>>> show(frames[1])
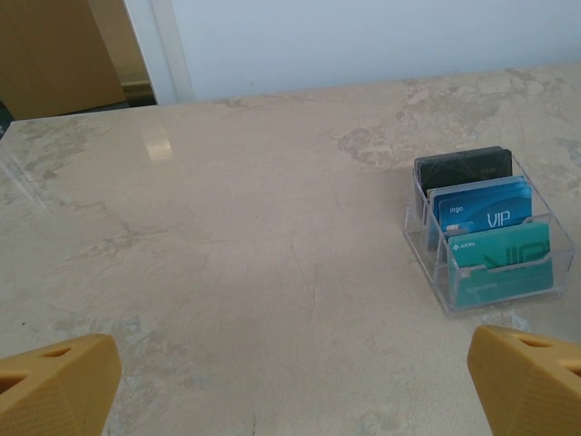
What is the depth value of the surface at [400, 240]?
The camera sees the surface at [400, 240] at a depth of 347 mm.

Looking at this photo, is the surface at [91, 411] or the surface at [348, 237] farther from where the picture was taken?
Between the surface at [348, 237] and the surface at [91, 411], the one that lies farther from the camera is the surface at [348, 237].

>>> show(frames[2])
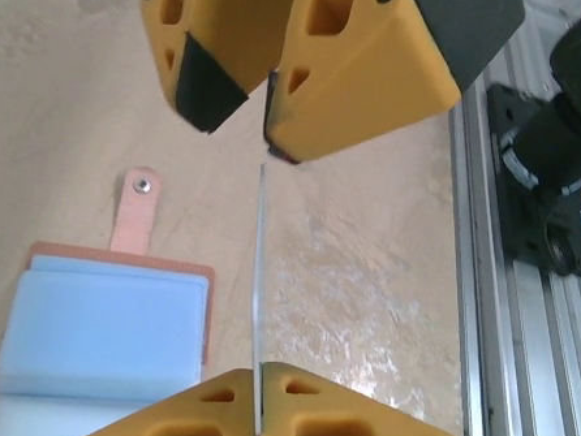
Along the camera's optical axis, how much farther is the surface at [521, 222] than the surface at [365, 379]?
How much farther the surface at [521, 222] is than the surface at [365, 379] from the camera: 102 mm.

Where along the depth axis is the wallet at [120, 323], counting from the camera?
From the look of it, the wallet at [120, 323] is 260 mm from the camera.

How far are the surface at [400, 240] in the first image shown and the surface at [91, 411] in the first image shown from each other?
The actual distance between the surface at [400, 240] in the first image shown and the surface at [91, 411] in the first image shown is close to 308 mm.

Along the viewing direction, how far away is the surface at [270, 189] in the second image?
The distance from the camera to the surface at [270, 189] in the second image is 353 mm.

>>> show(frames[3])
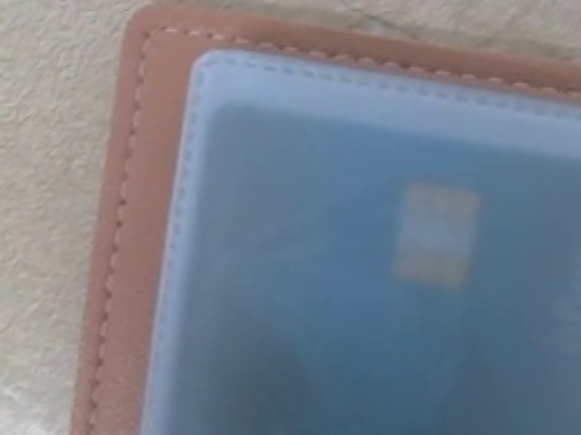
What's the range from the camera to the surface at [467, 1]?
The depth of the surface at [467, 1] is 107 mm.

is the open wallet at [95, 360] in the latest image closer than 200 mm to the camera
yes

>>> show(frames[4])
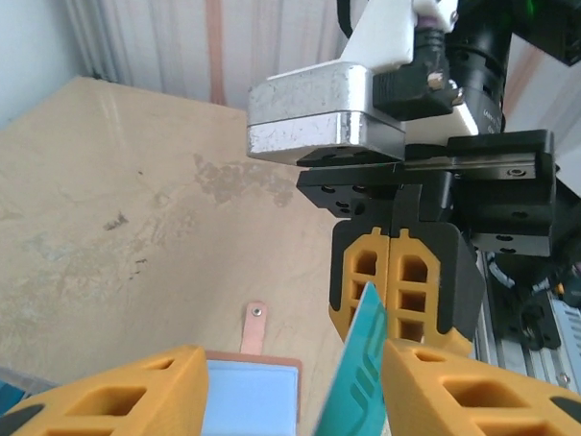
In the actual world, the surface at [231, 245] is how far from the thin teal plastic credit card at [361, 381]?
The surface at [231, 245] and the thin teal plastic credit card at [361, 381] sit about 360 mm from each other.

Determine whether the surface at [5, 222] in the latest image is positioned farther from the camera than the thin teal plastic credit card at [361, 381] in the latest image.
yes

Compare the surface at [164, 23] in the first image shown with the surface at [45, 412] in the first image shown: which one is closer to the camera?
Between the surface at [164, 23] in the first image shown and the surface at [45, 412] in the first image shown, the one closer to the camera is the surface at [45, 412] in the first image shown.

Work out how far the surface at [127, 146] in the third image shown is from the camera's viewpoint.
The surface at [127, 146] in the third image shown appears at a camera distance of 117 mm.

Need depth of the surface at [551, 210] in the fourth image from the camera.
The distance between the camera and the surface at [551, 210] in the fourth image comes out to 142 mm.

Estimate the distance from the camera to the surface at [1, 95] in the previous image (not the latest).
From the look of it, the surface at [1, 95] in the previous image (not the latest) is 121 mm from the camera.

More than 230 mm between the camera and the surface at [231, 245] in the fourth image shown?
yes

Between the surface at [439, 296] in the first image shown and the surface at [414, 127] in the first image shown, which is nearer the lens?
When the surface at [414, 127] in the first image shown and the surface at [439, 296] in the first image shown are compared by distance to the camera, the closer is the surface at [439, 296] in the first image shown.

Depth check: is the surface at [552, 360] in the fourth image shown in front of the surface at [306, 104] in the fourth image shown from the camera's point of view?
no

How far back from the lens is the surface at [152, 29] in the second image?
Seen from the camera, the surface at [152, 29] in the second image lies at a depth of 134 mm.

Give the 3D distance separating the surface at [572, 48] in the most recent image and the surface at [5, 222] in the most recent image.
The 3D distance between the surface at [572, 48] in the most recent image and the surface at [5, 222] in the most recent image comes to 575 mm.

